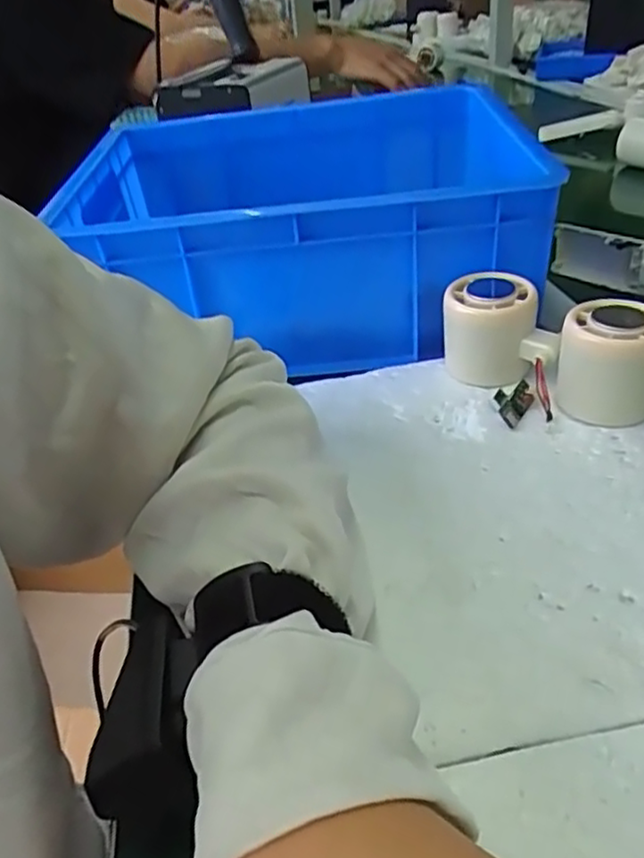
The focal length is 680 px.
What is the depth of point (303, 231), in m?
0.482
